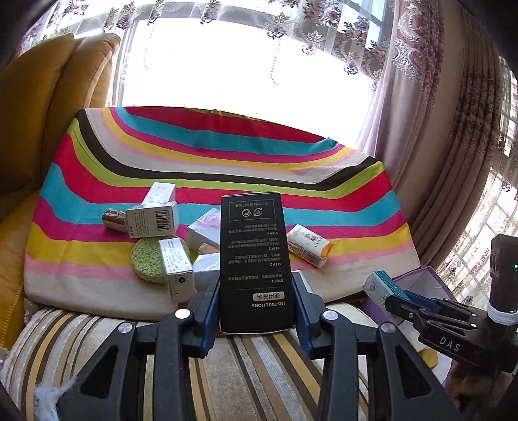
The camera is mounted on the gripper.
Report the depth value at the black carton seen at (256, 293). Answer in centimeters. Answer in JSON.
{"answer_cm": 9.8}
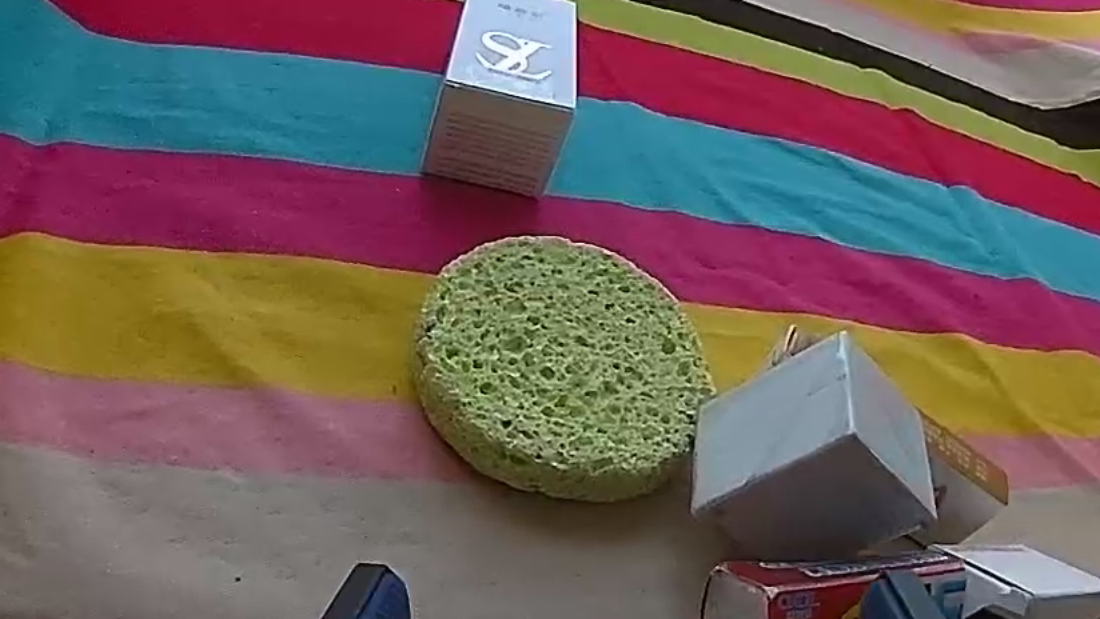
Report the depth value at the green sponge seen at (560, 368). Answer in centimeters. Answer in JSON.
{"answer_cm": 20.0}
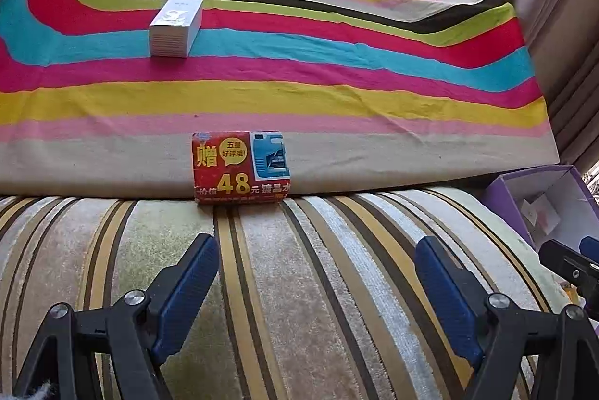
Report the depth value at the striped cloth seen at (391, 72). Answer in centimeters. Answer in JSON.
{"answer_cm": 36.2}
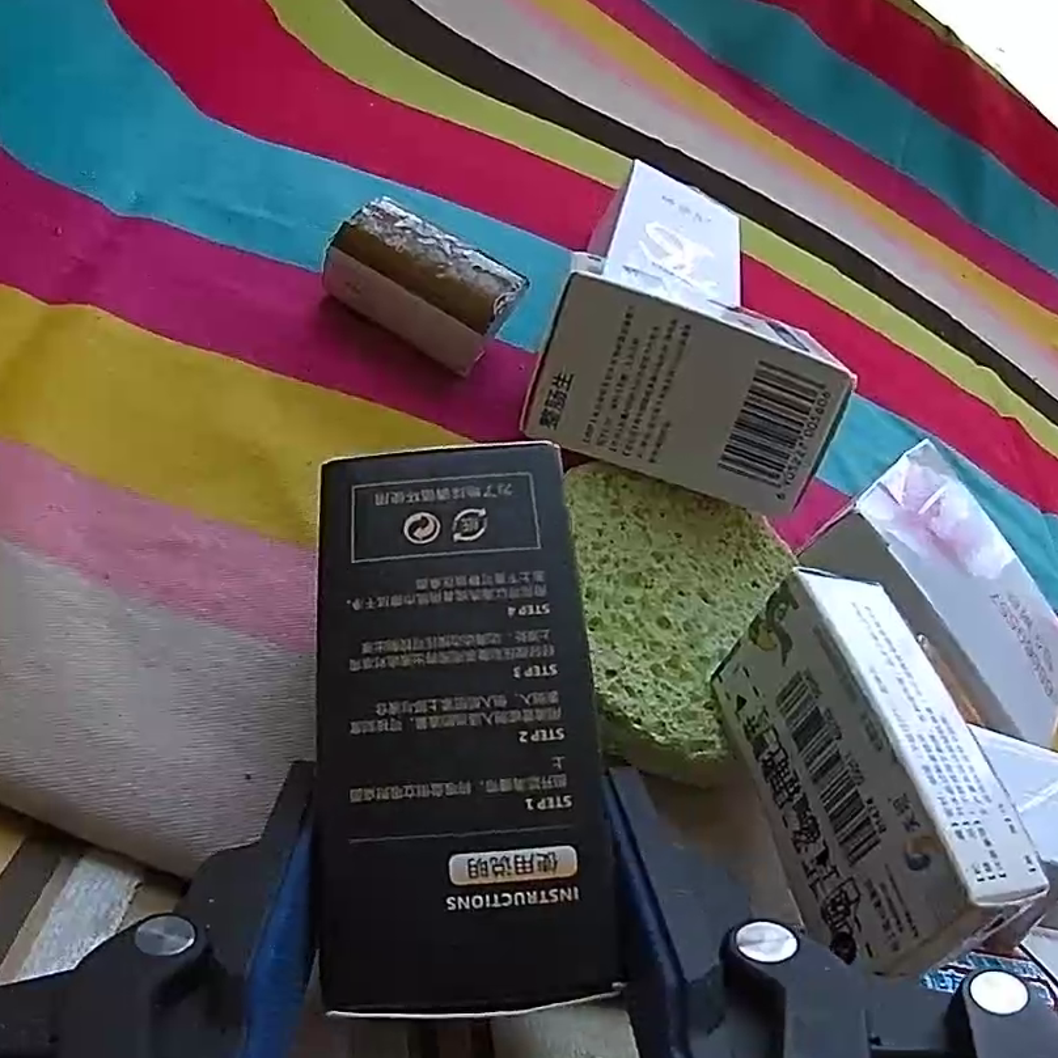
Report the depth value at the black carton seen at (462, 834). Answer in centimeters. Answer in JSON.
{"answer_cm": 9.7}
